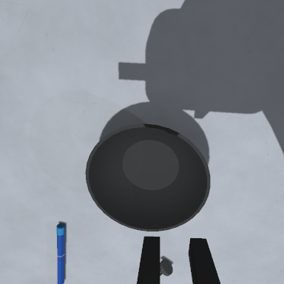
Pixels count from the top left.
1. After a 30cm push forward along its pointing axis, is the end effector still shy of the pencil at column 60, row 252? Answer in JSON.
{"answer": false}
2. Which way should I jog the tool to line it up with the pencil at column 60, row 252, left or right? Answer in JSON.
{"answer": "left"}
